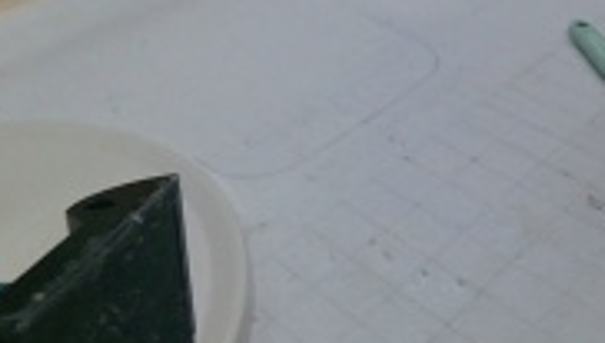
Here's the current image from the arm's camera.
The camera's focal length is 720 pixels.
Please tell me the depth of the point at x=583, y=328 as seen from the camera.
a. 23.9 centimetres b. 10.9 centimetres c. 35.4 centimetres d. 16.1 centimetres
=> a.
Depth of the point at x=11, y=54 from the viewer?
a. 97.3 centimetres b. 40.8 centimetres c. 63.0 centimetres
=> b.
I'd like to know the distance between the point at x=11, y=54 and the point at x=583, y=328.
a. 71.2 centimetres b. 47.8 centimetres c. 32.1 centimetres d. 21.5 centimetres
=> c.
